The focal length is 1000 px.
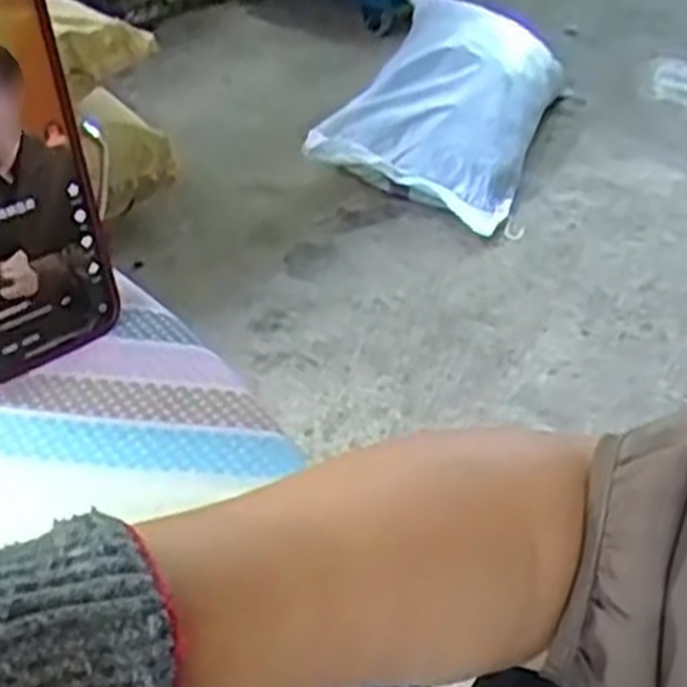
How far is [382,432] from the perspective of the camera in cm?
162.4

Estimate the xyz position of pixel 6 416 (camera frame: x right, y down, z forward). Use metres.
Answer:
(-0.136, 0.029, 0.396)

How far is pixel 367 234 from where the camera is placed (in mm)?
2095

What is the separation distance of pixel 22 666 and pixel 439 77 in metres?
2.154

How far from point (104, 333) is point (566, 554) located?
23.1cm

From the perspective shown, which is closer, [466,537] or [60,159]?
[466,537]

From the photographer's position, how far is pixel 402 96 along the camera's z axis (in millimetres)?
2193

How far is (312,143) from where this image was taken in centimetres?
238.5

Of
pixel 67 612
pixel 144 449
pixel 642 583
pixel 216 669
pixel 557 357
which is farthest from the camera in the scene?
pixel 557 357

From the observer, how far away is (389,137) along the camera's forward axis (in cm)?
222.4

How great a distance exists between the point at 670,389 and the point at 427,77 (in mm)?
882

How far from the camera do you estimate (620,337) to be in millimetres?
1904

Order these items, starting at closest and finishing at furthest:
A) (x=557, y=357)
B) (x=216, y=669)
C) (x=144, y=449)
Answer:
(x=216, y=669) → (x=144, y=449) → (x=557, y=357)

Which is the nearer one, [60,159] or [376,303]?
[60,159]

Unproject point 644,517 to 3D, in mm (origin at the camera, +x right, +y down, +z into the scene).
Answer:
(87, 51, 295)

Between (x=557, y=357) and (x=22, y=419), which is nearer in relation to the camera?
(x=22, y=419)

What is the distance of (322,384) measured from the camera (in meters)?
1.707

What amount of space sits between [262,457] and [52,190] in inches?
5.66

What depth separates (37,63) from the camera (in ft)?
1.301

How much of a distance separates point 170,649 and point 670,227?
214.4 cm

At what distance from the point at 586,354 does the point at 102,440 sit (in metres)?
1.571

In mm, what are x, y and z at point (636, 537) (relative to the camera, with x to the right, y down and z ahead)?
(85, 57, 295)

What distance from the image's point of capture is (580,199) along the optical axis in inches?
92.59
